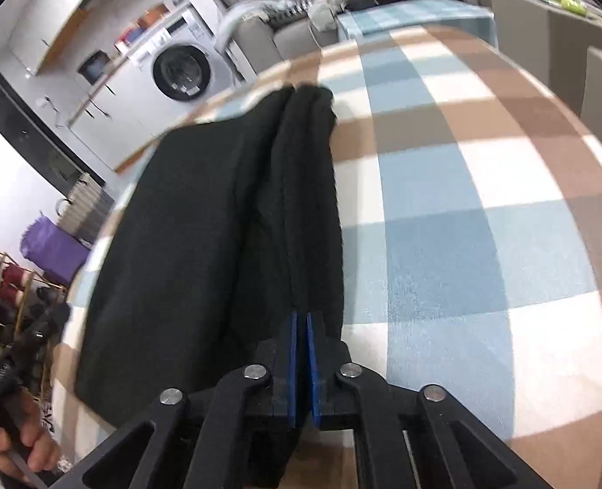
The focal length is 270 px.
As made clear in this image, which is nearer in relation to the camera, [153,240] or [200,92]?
[153,240]

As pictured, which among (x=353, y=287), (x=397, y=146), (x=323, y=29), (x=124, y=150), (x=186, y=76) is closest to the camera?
(x=353, y=287)

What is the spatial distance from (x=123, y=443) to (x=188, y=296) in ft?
0.379

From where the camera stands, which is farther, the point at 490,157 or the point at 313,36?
the point at 313,36

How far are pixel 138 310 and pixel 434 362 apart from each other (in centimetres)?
18.8

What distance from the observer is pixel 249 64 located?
1.332 m

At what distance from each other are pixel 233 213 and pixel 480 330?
6.31 inches

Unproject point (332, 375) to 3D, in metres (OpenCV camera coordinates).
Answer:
(0.010, 0.040, 0.075)

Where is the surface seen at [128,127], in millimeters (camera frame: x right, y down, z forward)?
(-1515, -1049, 1861)

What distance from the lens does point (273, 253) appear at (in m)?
0.155

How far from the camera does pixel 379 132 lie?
0.667ft

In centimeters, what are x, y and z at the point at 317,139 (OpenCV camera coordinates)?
(1.2, -7.9, 19.1)

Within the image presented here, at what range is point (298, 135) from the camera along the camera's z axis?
0.184 m

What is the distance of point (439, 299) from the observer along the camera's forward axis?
0.117 metres

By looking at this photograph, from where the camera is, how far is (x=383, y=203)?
163 mm

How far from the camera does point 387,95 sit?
0.232 m

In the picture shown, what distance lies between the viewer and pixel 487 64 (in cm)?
20.3

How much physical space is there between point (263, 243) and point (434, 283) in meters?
0.101

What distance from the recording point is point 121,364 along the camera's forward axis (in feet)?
0.504

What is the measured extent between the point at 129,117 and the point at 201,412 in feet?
8.248

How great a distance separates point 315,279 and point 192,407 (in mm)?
89

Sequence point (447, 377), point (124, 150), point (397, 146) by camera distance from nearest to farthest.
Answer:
point (447, 377), point (397, 146), point (124, 150)

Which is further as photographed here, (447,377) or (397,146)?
(397,146)
